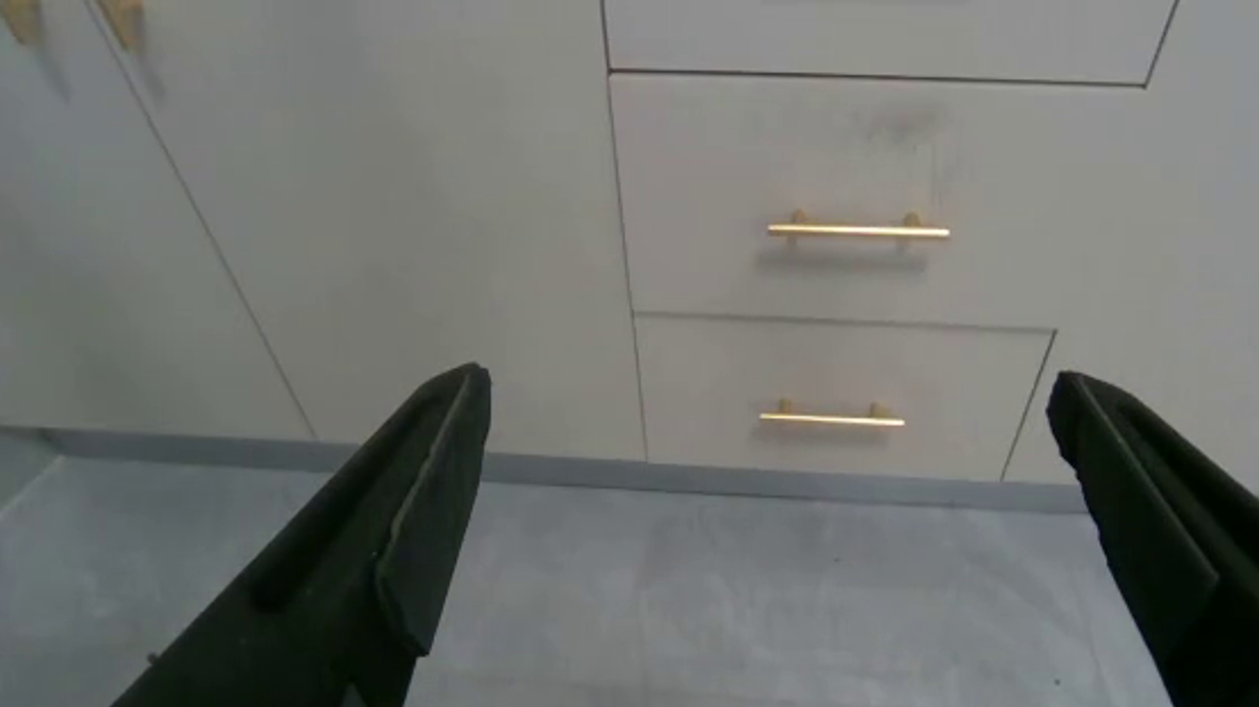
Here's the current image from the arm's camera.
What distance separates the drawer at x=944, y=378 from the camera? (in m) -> It's roughly 0.709 m from the lens.
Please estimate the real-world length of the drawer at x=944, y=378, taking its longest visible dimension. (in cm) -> I'd put the drawer at x=944, y=378 at 38.1 cm.
